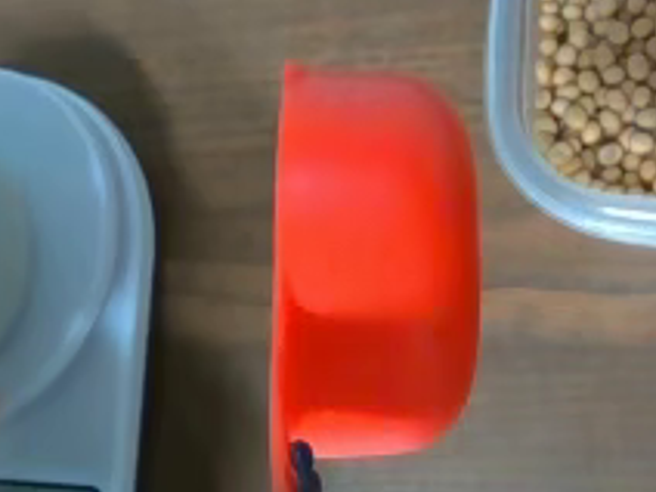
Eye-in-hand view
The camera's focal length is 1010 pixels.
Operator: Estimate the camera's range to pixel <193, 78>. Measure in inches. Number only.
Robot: 15.9
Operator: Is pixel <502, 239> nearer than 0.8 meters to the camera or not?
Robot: yep
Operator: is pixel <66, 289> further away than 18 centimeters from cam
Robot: yep
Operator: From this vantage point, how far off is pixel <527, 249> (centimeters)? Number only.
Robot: 34.8
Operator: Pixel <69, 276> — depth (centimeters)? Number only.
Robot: 35.5
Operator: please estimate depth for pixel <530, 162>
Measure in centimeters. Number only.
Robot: 28.2
